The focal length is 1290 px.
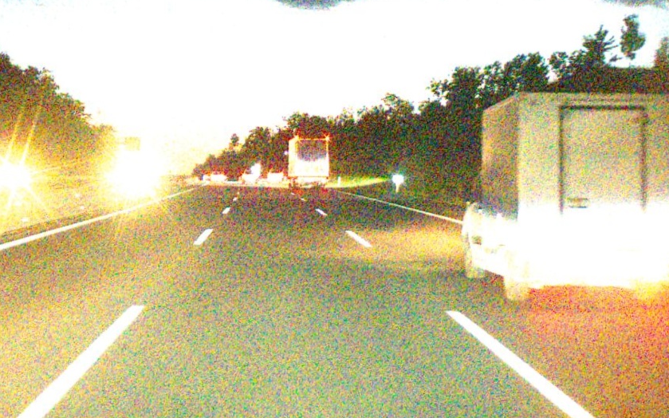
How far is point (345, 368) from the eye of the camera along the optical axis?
392 inches

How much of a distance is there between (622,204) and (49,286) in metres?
7.20

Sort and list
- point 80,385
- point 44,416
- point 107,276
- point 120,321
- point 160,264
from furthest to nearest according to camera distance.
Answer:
point 160,264 > point 107,276 > point 120,321 > point 80,385 > point 44,416

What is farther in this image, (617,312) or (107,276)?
(107,276)

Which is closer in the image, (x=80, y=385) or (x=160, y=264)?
(x=80, y=385)

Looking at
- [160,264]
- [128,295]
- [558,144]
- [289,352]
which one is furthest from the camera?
[160,264]

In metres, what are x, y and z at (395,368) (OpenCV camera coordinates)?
(0.47, 1.17, 10.01)

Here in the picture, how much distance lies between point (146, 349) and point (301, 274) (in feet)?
25.7

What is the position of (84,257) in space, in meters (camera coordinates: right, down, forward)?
(-4.21, 0.77, 21.65)

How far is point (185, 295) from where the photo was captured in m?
15.2

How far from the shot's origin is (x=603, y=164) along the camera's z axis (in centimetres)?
1355

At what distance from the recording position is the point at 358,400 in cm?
858

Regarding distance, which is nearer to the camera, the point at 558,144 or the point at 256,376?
the point at 256,376

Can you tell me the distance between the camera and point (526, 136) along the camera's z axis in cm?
1451

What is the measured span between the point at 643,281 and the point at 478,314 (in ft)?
5.73

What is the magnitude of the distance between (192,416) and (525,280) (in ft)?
23.9

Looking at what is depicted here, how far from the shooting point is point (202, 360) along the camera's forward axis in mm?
10235

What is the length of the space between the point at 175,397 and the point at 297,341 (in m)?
2.86

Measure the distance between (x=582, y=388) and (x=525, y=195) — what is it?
18.7 ft

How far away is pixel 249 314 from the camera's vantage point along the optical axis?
43.9ft

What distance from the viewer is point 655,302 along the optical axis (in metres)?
13.8

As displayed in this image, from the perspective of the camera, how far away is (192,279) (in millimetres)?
17384

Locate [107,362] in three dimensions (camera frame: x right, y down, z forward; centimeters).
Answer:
(-177, 114, 1003)
